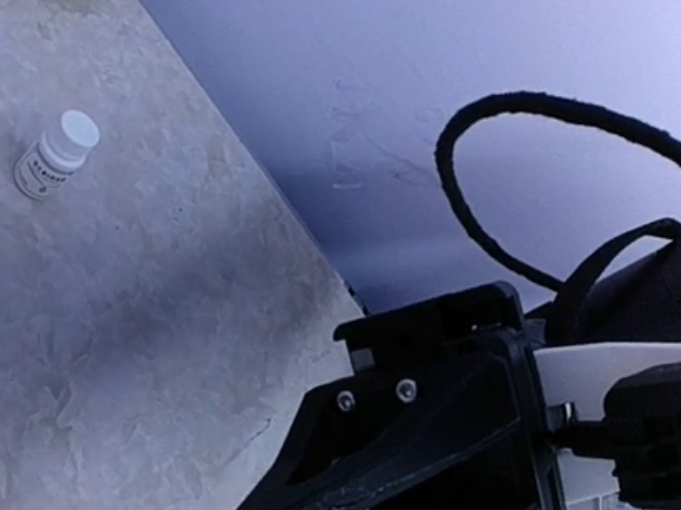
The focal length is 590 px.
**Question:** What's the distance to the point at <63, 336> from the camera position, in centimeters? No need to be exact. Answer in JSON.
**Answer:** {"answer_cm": 32}

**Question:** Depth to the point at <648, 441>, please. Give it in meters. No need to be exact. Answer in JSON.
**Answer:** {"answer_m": 0.12}

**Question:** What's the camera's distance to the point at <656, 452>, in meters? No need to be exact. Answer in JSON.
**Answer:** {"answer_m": 0.12}

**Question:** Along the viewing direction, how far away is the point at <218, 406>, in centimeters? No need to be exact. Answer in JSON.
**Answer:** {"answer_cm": 40}

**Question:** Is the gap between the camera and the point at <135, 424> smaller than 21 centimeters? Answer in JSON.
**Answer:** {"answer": false}

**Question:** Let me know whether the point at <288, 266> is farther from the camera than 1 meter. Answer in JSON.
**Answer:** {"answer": false}

